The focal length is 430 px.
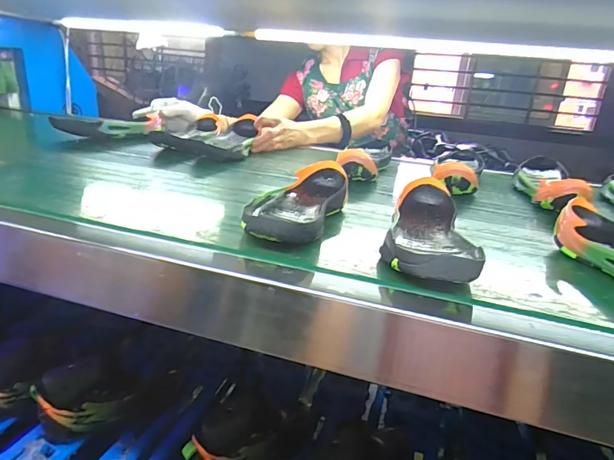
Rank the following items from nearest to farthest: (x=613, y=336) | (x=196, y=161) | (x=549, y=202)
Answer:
1. (x=613, y=336)
2. (x=549, y=202)
3. (x=196, y=161)

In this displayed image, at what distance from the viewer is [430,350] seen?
76.0cm

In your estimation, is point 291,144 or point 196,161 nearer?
point 196,161

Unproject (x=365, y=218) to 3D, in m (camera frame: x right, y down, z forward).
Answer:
(0.081, -0.016, 0.585)

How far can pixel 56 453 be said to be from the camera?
0.681 meters

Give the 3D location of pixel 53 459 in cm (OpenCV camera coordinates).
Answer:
(-39.7, 36.1, 67.3)

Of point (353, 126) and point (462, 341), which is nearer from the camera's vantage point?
point (462, 341)

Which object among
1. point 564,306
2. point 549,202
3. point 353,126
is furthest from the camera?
point 353,126

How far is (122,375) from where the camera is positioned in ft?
2.390

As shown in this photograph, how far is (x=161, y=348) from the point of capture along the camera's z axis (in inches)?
34.27

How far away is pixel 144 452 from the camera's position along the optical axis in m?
0.698

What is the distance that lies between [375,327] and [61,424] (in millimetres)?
532

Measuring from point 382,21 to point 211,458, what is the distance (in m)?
1.355

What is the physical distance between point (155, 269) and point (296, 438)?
47.4 centimetres

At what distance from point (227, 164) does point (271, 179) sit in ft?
0.476

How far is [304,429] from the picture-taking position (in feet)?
2.537

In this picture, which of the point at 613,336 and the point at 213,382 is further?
the point at 213,382

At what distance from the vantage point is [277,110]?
4.609 feet

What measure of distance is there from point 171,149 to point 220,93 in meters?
0.726

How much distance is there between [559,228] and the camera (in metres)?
0.525

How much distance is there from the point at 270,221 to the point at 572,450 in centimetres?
66.6

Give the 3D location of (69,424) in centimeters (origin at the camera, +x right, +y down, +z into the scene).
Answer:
(-37.7, 30.8, 68.1)

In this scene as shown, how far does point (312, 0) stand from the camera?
152.4 cm
